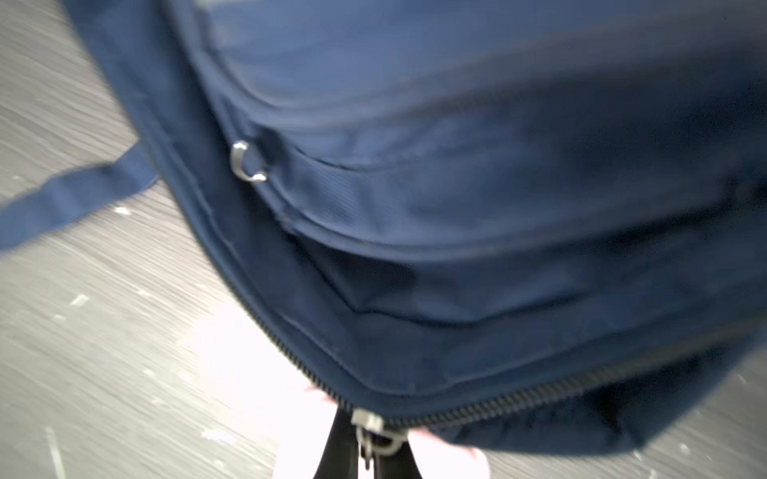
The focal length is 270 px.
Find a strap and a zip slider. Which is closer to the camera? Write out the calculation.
Strap: at (81, 190), depth: about 15.7 cm
Zip slider: at (371, 426), depth: about 7.1 cm
Compare the depths: 7.1 < 15.7
Closer to the camera: zip slider
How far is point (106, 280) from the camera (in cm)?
15.8
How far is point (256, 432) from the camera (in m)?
0.150
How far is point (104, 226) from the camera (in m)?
0.158
